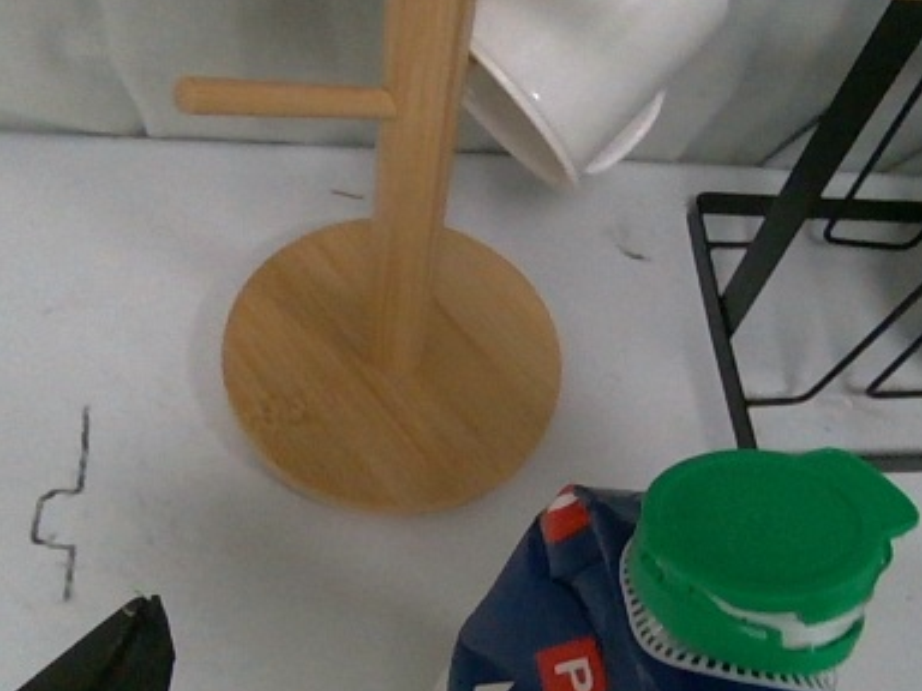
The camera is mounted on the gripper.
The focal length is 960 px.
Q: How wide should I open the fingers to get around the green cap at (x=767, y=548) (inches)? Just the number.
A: 1.1
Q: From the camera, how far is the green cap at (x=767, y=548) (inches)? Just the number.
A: 4.6
